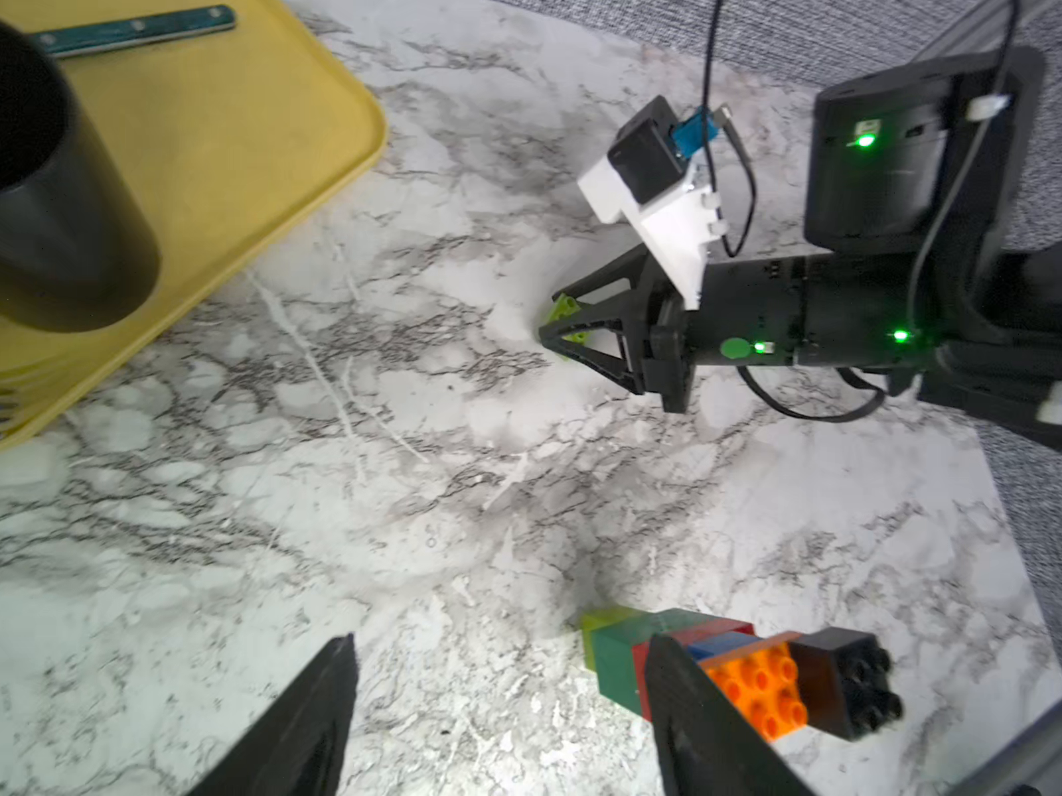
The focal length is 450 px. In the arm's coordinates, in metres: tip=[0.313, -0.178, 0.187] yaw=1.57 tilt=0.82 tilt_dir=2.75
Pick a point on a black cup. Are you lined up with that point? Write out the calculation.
Black cup: pixel (15, 193)
Spot straight below the gripper: (379, 584)
Offset right in the picture ≈ -0.142 m
Offset up in the picture ≈ 0.129 m
Picture right, in the arm's axes = (cos(yaw), sin(yaw)) = (cos(1.57), sin(1.57)) = (0.001, 1.000)
Picture up, in the arm's axes = (-sin(yaw), cos(yaw)) = (-1.000, 0.001)
Move = offset right * picture right + offset up * picture up = -0.142 * (0.001, 1.000) + 0.129 * (-1.000, 0.001) = (-0.129, -0.142) m
Goal = tip + move = (0.313, -0.178) + (-0.129, -0.142) = (0.184, -0.320) m
Length of the move = sqrt((-0.129)^2 + (-0.142)^2) = 0.192 m
Lined up (within 0.02 m)? 0.192 >= 0.02, so no
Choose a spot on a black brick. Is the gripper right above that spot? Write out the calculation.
Black brick: pixel (843, 678)
Spot straight below the gripper: (379, 584)
Offset right in the picture ≈ 0.160 m
Offset up in the picture ≈ -0.027 m
Picture right, in the arm's axes = (cos(yaw), sin(yaw)) = (cos(1.57), sin(1.57)) = (0.001, 1.000)
Picture up, in the arm's axes = (-sin(yaw), cos(yaw)) = (-1.000, 0.001)
Move = offset right * picture right + offset up * picture up = 0.160 * (0.001, 1.000) + (-0.027) * (-1.000, 0.001) = (0.027, 0.160) m
Goal = tip + move = (0.313, -0.178) + (0.027, 0.160) = (0.340, -0.018) m
Length of the move = sqrt(0.027^2 + 0.160^2) = 0.162 m
Lined up (within 0.02 m)? 0.162 >= 0.02, so no
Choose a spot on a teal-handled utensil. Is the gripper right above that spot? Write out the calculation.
Teal-handled utensil: pixel (133, 30)
Spot straight below the gripper: (379, 584)
Offset right in the picture ≈ -0.159 m
Offset up in the picture ≈ 0.287 m
Picture right, in the arm's axes = (cos(yaw), sin(yaw)) = (cos(1.57), sin(1.57)) = (0.001, 1.000)
Picture up, in the arm's axes = (-sin(yaw), cos(yaw)) = (-1.000, 0.001)
Move = offset right * picture right + offset up * picture up = -0.159 * (0.001, 1.000) + 0.287 * (-1.000, 0.001) = (-0.287, -0.159) m
Goal = tip + move = (0.313, -0.178) + (-0.287, -0.159) = (0.026, -0.337) m
Length of the move = sqrt((-0.287)^2 + (-0.159)^2) = 0.328 m
Lined up (within 0.02 m)? 0.328 >= 0.02, so no
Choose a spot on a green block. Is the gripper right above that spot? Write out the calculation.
Green block: pixel (619, 655)
Spot straight below the gripper: (379, 584)
Offset right in the picture ≈ 0.113 m
Offset up in the picture ≈ -0.031 m
Picture right, in the arm's axes = (cos(yaw), sin(yaw)) = (cos(1.57), sin(1.57)) = (0.001, 1.000)
Picture up, in the arm's axes = (-sin(yaw), cos(yaw)) = (-1.000, 0.001)
Move = offset right * picture right + offset up * picture up = 0.113 * (0.001, 1.000) + (-0.031) * (-1.000, 0.001) = (0.031, 0.113) m
Goal = tip + move = (0.313, -0.178) + (0.031, 0.113) = (0.344, -0.065) m
Length of the move = sqrt(0.031^2 + 0.113^2) = 0.117 m
Lined up (within 0.02 m)? 0.117 >= 0.02, so no
